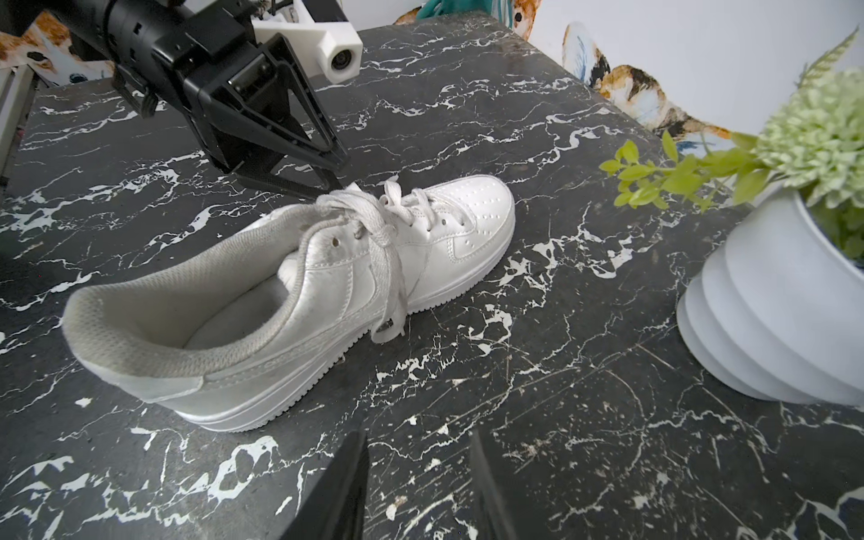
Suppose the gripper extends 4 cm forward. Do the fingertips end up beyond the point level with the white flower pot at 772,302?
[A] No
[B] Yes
A
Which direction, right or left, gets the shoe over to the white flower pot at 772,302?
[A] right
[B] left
A
